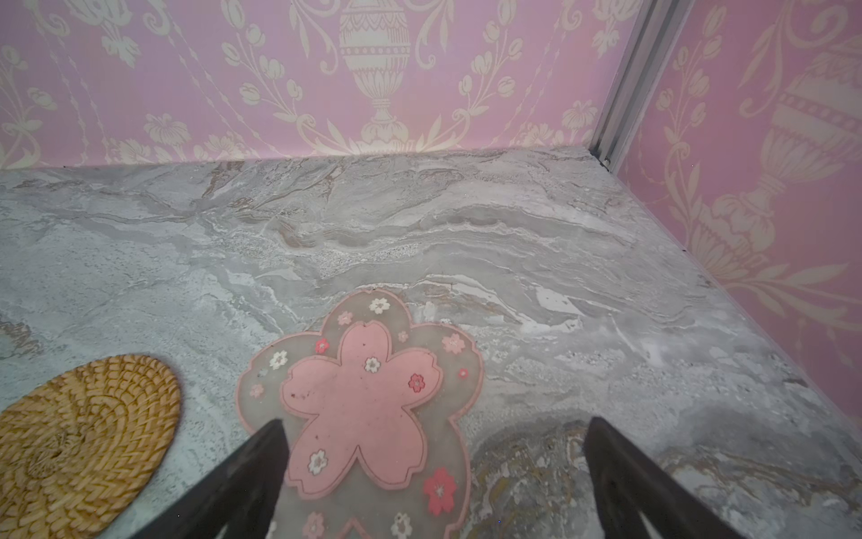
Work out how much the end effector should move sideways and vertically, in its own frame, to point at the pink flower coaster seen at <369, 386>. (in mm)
Left: 38 millimetres, down: 64 millimetres.

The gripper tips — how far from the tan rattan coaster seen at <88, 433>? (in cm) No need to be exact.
Approximately 21 centimetres.

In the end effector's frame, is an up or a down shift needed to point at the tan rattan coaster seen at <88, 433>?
Down.

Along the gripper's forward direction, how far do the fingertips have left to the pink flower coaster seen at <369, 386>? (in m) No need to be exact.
Approximately 0.08 metres.

